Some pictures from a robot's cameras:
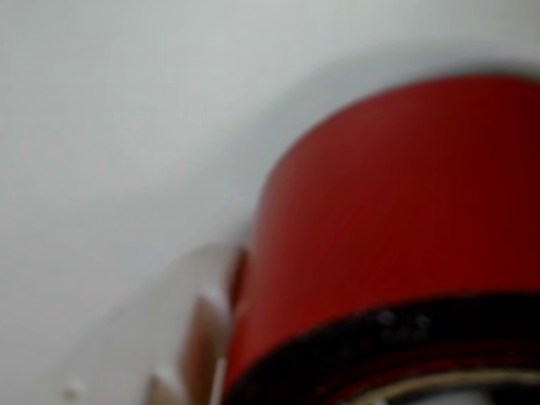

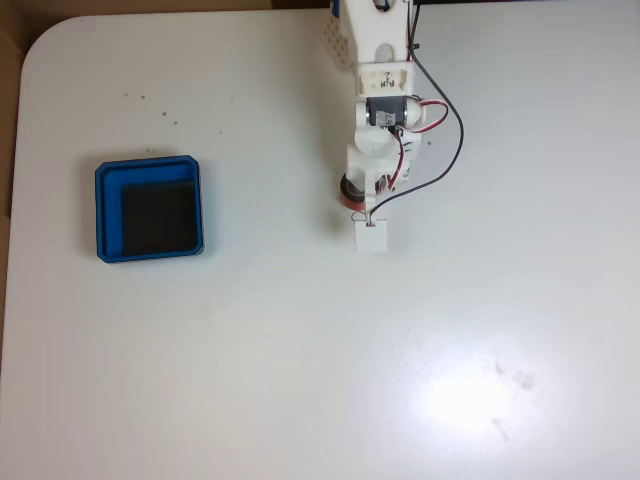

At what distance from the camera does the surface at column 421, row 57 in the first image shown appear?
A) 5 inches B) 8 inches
A
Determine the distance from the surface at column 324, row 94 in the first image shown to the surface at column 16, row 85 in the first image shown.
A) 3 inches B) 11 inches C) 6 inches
A
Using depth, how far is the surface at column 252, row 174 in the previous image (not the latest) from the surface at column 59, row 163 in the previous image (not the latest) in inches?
2 inches
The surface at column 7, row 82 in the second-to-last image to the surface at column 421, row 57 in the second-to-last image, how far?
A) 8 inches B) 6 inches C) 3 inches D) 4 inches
D
